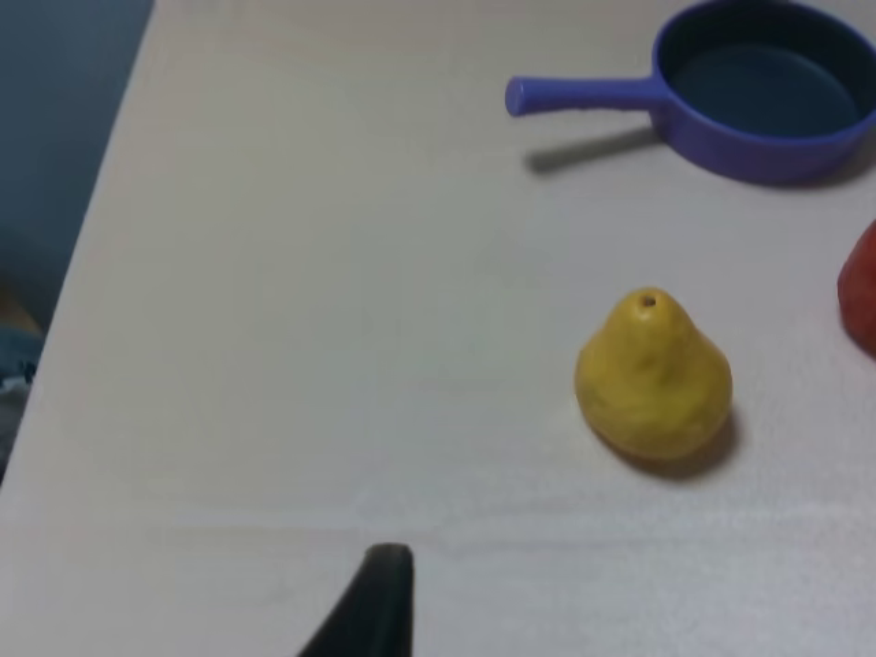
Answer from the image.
Can you tell me if the red apple at (x=856, y=286) is right or left of the pear at (x=652, y=379) in this shot? right
Is the pear at (x=652, y=379) too wide to be grasped by fingers that can open only to 4 centimetres? yes
